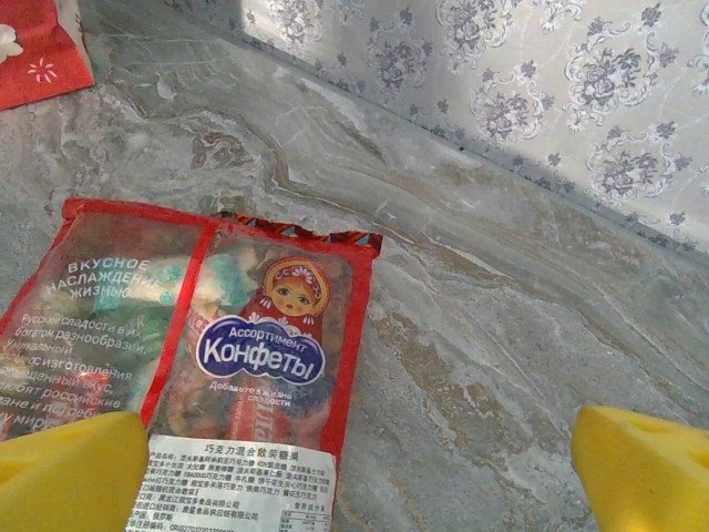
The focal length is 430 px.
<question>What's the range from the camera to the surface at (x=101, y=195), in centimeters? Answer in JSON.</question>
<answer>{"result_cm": 32.8}</answer>
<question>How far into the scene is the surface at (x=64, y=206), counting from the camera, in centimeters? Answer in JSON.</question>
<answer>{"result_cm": 28.7}</answer>
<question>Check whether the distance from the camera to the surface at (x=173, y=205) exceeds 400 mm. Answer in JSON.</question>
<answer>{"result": false}</answer>
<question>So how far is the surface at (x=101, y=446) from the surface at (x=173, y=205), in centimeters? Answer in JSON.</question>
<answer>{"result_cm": 28.1}</answer>
